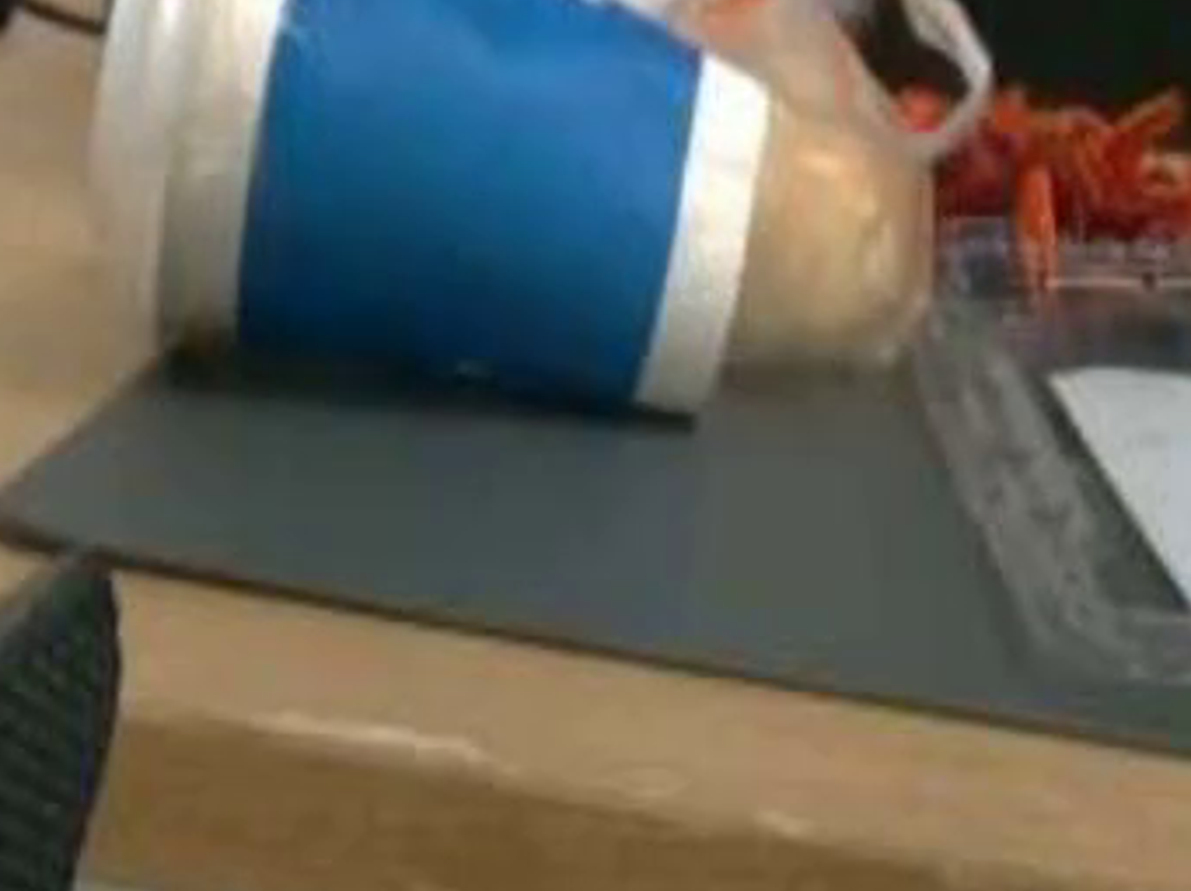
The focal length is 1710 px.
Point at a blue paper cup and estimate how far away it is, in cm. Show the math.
Position in the image: (406, 151)
Edges: (109, 40), (758, 160)
Size in pixels = √((758 − 109)² + (160 − 40)²) = 660 px
Physical size ≈ 12.3 cm
Depth = focal length × physical size / size in pixels = 1710 × 12.3 / 660 = 31.9 cm
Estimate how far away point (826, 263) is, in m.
0.37
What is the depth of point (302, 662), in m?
0.24
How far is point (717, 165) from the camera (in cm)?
33.2
